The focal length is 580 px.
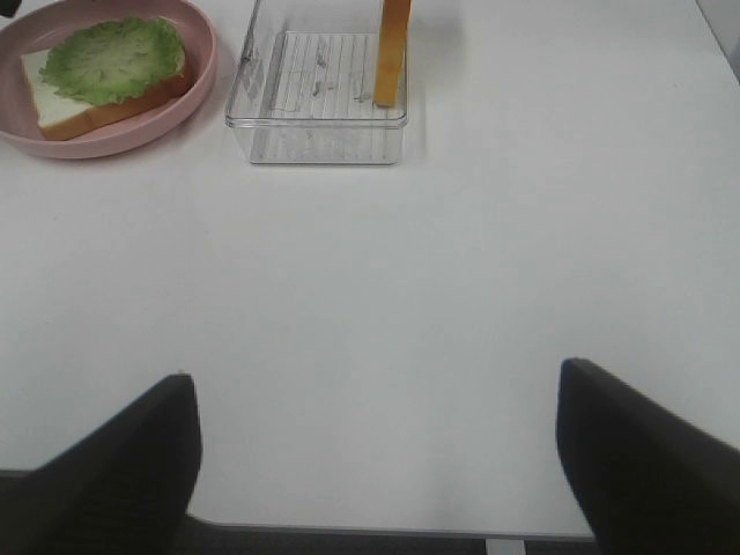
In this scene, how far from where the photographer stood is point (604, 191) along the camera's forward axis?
425mm

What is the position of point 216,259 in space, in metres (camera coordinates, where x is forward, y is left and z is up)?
(0.399, 0.106, -0.001)

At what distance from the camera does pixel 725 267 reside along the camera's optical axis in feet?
1.262

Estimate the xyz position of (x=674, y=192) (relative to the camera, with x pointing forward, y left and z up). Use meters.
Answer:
(0.422, -0.220, 0.047)

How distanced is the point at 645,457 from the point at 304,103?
1.456 feet

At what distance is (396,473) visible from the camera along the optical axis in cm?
31.6

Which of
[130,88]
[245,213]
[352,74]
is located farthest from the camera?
[352,74]

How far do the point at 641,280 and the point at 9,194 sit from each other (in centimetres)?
45.5

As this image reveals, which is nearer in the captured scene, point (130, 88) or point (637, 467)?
point (637, 467)

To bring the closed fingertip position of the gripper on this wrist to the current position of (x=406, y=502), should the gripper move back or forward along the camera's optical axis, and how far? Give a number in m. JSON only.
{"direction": "forward", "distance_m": 0.187}

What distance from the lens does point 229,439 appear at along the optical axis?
32.9 cm

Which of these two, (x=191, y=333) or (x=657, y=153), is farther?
(x=657, y=153)

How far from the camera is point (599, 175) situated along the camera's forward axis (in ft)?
1.422

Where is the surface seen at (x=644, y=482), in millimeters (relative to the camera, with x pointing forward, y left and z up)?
(88, -41, -34)

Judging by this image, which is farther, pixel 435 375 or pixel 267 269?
pixel 267 269

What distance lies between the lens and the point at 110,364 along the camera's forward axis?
0.357m

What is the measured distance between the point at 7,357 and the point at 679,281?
428 mm

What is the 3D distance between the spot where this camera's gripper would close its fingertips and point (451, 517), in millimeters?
214

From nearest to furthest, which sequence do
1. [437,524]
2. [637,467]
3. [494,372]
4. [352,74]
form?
1. [637,467]
2. [437,524]
3. [494,372]
4. [352,74]

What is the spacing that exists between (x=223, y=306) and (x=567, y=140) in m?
0.289

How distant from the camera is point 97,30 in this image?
50.5 centimetres

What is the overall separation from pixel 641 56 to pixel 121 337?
0.475 metres

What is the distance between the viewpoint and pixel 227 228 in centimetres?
41.5

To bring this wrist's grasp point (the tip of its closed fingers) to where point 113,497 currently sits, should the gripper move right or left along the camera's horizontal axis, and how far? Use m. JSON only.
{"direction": "left", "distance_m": 0.037}

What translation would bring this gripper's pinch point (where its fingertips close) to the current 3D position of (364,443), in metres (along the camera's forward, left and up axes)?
(0.205, 0.003, -0.073)

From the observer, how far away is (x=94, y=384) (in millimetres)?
350

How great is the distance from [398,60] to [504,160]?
111mm
